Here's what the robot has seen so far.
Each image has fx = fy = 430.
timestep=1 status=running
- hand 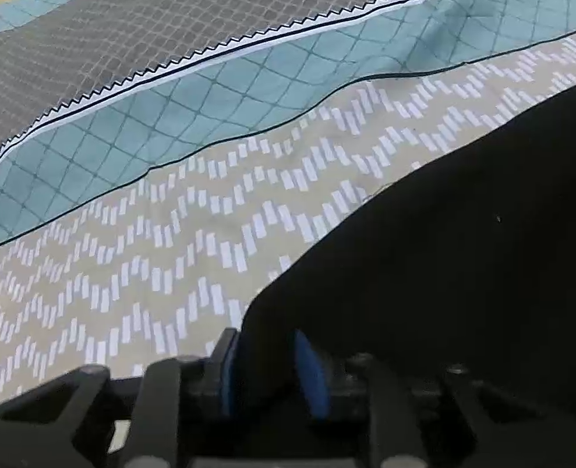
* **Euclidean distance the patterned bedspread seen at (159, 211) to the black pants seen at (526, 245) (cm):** 19.7
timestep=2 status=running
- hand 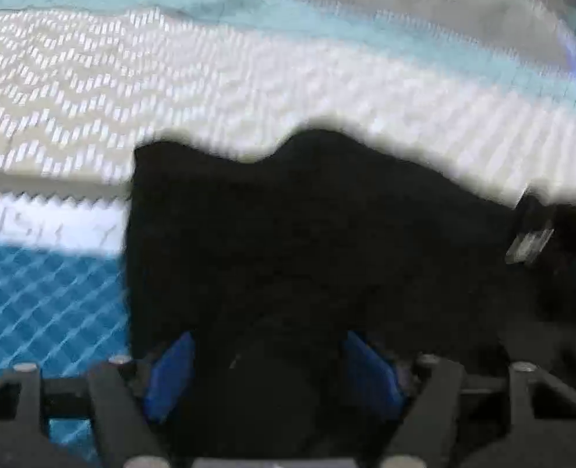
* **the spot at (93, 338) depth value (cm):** 18.1
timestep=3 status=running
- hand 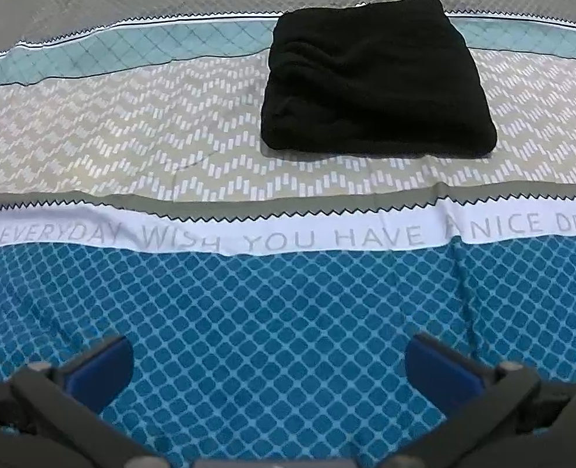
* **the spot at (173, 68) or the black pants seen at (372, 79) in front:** black pants seen at (372, 79)
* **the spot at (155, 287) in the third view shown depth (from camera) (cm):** 30.5
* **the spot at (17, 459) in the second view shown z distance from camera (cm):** 5.4
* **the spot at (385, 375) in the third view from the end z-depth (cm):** 9.4
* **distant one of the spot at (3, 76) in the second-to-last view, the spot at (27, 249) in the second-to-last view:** spot at (3, 76) in the second-to-last view
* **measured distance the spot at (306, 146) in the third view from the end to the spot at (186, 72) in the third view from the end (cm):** 12.7
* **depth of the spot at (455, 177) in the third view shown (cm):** 35.3
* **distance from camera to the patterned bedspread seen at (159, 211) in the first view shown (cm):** 25.1
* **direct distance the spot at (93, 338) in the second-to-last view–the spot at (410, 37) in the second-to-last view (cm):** 58.8
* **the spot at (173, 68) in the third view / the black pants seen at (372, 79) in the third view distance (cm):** 29.8
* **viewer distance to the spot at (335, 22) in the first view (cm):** 29.4
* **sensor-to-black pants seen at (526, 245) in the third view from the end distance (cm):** 14.2
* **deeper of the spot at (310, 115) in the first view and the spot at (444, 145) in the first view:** spot at (310, 115) in the first view
